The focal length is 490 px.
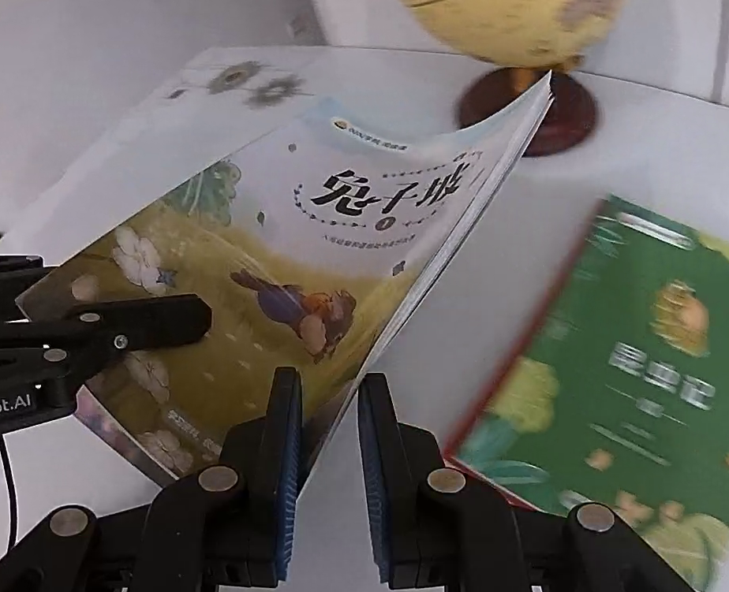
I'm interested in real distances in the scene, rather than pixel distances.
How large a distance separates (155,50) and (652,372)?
5.636ft

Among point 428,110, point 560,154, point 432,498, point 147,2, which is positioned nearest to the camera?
point 432,498

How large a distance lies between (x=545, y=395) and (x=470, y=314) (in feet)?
0.262

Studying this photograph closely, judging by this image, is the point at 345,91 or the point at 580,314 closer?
the point at 580,314

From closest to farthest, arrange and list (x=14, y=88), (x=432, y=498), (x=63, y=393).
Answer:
1. (x=432, y=498)
2. (x=63, y=393)
3. (x=14, y=88)

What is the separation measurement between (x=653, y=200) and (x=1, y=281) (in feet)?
1.360

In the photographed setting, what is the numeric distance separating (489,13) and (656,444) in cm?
27.5

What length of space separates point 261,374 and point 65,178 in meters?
0.639

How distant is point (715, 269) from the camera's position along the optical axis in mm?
266

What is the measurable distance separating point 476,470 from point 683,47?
1.398 ft

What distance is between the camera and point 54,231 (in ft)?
1.719

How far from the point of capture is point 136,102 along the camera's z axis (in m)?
1.438

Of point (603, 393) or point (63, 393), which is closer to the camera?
point (63, 393)

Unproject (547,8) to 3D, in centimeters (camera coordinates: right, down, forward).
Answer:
(11.9, -17.7, 25.1)

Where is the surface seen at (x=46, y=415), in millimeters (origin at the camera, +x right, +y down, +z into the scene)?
(-86, 34, 109)

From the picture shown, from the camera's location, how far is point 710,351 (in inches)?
9.38

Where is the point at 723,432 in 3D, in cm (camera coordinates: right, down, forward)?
(20.2, 8.0, 21.0)

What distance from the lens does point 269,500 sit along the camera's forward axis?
0.245 ft

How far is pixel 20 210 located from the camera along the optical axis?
4.054 feet

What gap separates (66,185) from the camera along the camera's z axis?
1.932 feet

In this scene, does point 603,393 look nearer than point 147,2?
Yes

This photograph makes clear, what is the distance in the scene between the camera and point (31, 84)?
3.647ft

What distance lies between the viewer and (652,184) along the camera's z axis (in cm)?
33.5
